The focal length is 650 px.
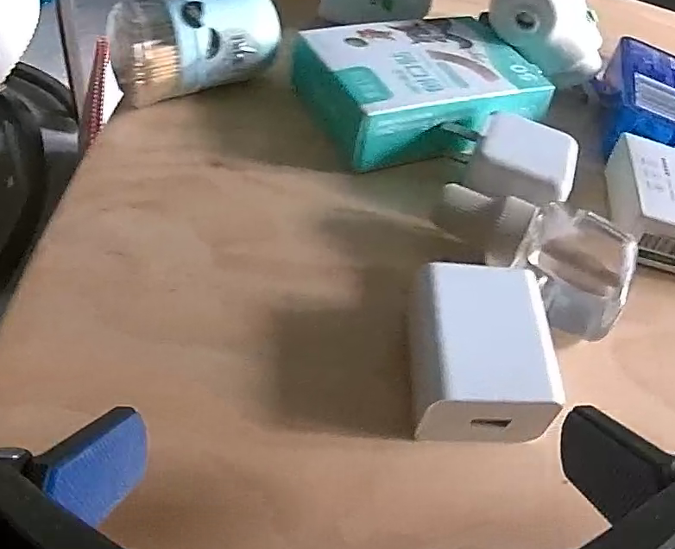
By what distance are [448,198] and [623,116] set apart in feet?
0.369

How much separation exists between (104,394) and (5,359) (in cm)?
3.6

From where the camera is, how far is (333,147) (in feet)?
0.858

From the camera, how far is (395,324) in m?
0.208

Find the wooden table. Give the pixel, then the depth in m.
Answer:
(187,299), 0.206 m

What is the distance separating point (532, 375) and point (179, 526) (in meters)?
0.104

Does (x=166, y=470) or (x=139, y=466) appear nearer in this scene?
(x=139, y=466)

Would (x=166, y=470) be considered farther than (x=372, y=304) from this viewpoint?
No

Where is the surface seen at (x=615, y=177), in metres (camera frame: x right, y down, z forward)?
(0.120, -0.042, 0.258)

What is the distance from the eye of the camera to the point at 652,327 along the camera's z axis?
21.8 centimetres

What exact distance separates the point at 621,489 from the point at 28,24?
0.650 meters

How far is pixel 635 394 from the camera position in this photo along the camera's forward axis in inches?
7.79

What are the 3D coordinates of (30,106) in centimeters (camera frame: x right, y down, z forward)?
(-44.4, -24.0, 83.3)

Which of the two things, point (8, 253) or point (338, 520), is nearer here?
point (338, 520)

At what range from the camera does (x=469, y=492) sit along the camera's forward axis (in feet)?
0.564

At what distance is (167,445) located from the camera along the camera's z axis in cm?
17.2

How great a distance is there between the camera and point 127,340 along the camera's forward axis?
0.193 metres

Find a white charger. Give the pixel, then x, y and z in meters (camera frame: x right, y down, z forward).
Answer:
(485, 359), at (0.041, 0.023, 0.173)

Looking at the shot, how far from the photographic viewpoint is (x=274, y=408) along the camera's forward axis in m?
0.184
